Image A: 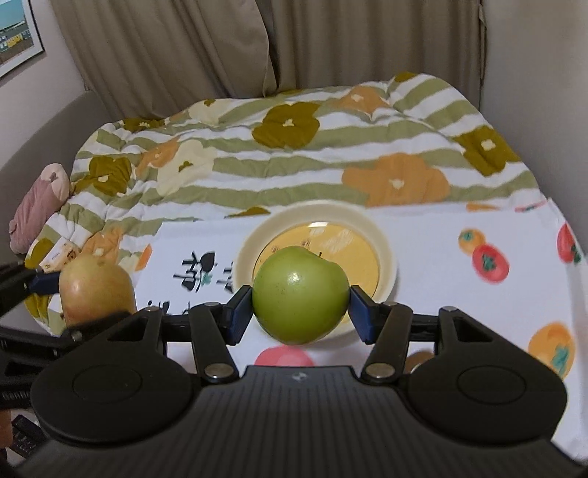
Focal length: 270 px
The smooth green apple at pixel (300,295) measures 2 inches across.
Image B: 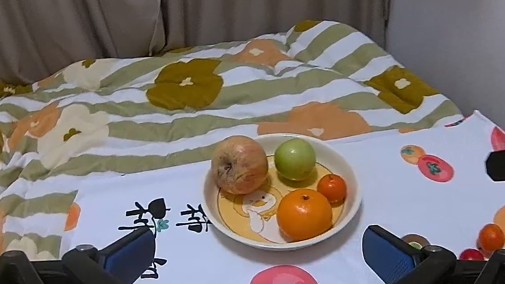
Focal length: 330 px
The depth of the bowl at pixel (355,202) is 15 inches.
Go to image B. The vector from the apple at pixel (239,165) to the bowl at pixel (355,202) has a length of 6 inches.
